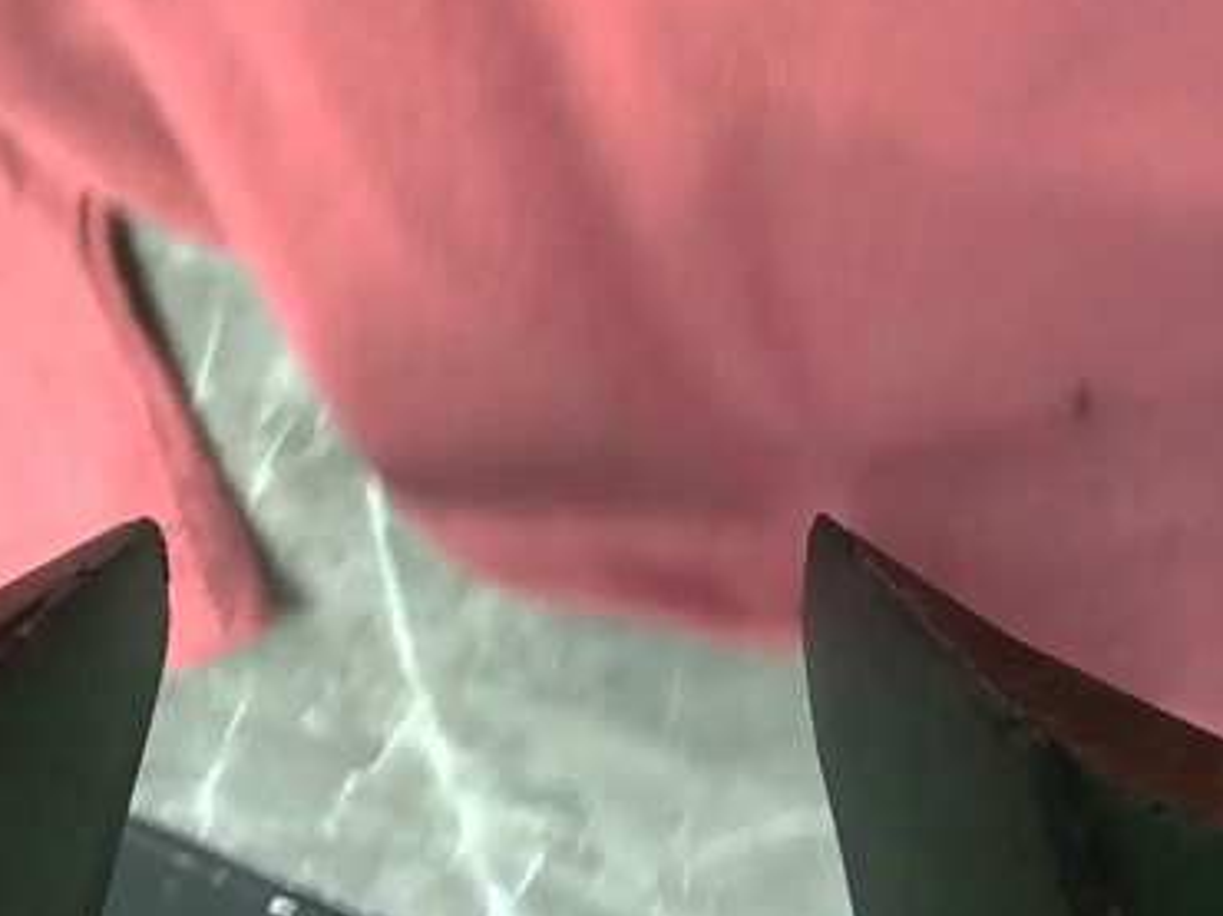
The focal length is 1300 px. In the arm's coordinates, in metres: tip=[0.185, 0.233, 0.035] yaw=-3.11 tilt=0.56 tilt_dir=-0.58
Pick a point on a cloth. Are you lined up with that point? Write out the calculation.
Cloth: at (920, 74)
Going straight down, the gripper lands at: (580, 443)
Error right in the image ≈ 0.035 m
Error up in the image ≈ 0.054 m
Image right, in the arm's axes = (cos(yaw), sin(yaw)) = (cos(-3.11), sin(-3.11)) = (-1.000, -0.032)
Image up, in the arm's axes = (-sin(yaw), cos(yaw)) = (0.032, -1.000)
Move = error right × image right + error up × image up = 0.035 × (-1.000, -0.032) + 0.054 × (0.032, -1.000) = (-0.033, -0.055) m
Goal = tip + move = (0.185, 0.233) + (-0.033, -0.055) = (0.152, 0.178) m
Distance to move = √((-0.033)² + (-0.055)²) = 0.064 m
Lined up (within 0.02 m)? 0.064 ≥ 0.02, so no
